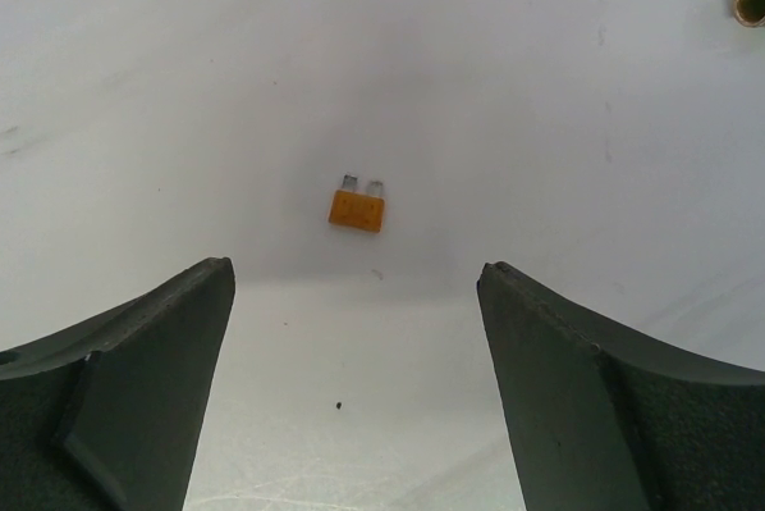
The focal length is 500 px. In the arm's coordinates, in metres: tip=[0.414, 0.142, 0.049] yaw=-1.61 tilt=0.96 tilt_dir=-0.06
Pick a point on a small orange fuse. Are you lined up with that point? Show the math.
Small orange fuse: pixel (354, 210)
Where the gripper would land if lowered vertically: (349, 268)
Error right in the picture ≈ 0.002 m
Error up in the picture ≈ 0.021 m
Picture right, in the arm's axes = (cos(yaw), sin(yaw)) = (cos(-1.61), sin(-1.61)) = (-0.039, -0.999)
Picture up, in the arm's axes = (-sin(yaw), cos(yaw)) = (0.999, -0.039)
Move = error right × picture right + error up × picture up = 0.002 × (-0.039, -0.999) + 0.021 × (0.999, -0.039) = (0.021, -0.003) m
Target = tip + move = (0.414, 0.142) + (0.021, -0.003) = (0.435, 0.139) m
Length of the move = √(0.021² + (-0.003)²) = 0.021 m
Lined up (within 0.02 m)? 0.021 ≥ 0.02, so no
